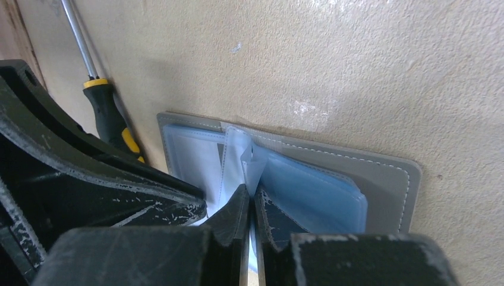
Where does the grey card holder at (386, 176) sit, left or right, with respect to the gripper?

Right

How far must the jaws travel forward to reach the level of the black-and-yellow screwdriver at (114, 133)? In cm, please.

6.1 cm

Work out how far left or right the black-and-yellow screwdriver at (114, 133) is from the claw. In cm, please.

Left 10.8 cm

